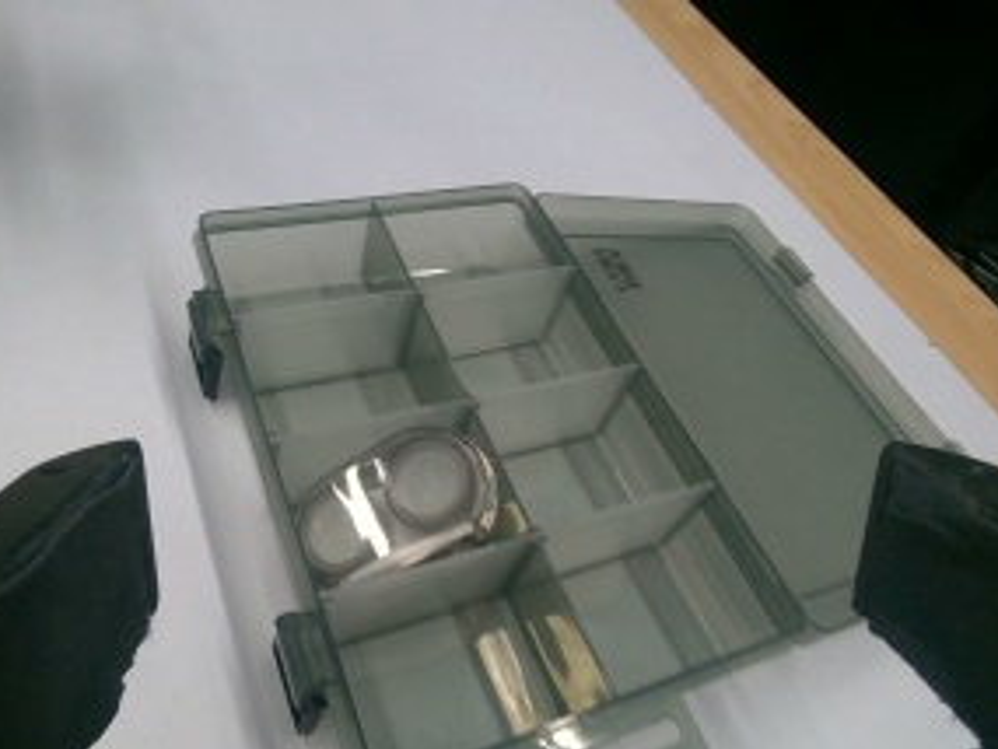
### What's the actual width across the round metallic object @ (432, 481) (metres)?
0.024 m.

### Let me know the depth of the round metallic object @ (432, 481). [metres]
0.220 m.

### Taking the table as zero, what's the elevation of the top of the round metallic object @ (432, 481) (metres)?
0.044 m.

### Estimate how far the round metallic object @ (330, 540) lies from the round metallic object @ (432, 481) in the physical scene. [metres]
0.033 m.

